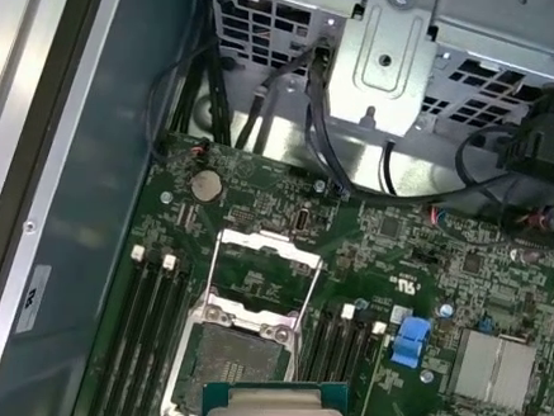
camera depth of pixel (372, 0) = 27 centimeters.
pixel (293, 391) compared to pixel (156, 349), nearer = Pixel (293, 391).
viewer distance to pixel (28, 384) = 23 centimeters.
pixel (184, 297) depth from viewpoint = 32 centimeters.
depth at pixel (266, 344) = 31 centimeters.
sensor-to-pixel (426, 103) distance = 34 centimeters.
